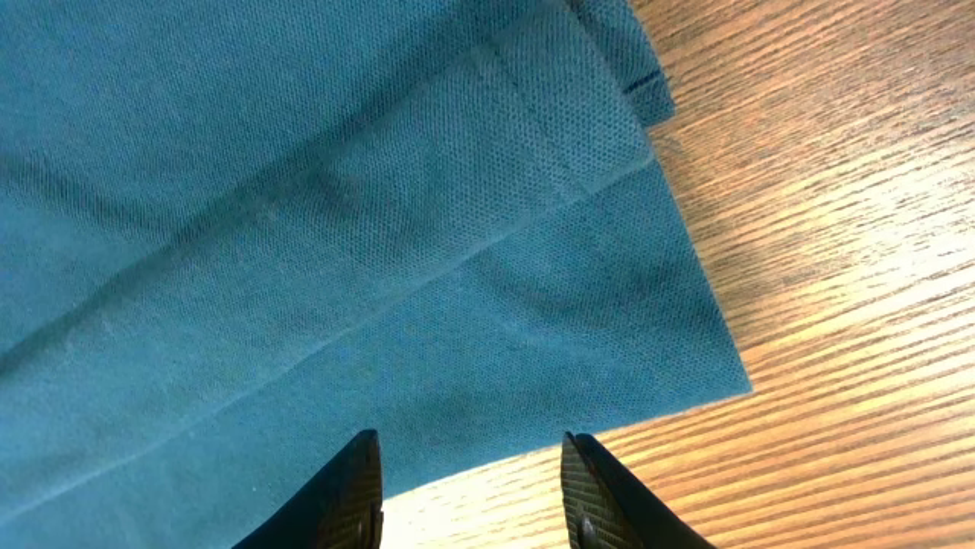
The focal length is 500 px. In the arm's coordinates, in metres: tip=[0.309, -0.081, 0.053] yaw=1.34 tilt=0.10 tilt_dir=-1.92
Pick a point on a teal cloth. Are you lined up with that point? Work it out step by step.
Teal cloth: pixel (343, 235)
Where the gripper would land: (504, 306)
Error right in the image ≈ -0.047 m
Error up in the image ≈ 0.022 m
Image right, in the arm's axes = (cos(yaw), sin(yaw)) = (cos(1.34), sin(1.34)) = (0.229, 0.973)
Image up, in the arm's axes = (-sin(yaw), cos(yaw)) = (-0.973, 0.229)
Move = error right · image right + error up · image up = -0.047 · (0.229, 0.973) + 0.022 · (-0.973, 0.229) = (-0.032, -0.041) m
Goal = tip + move = (0.309, -0.081) + (-0.032, -0.041) = (0.277, -0.122) m
Distance to move = √((-0.032)² + (-0.041)²) = 0.052 m
Lined up (within 0.02 m)? 0.052 ≥ 0.02, so no
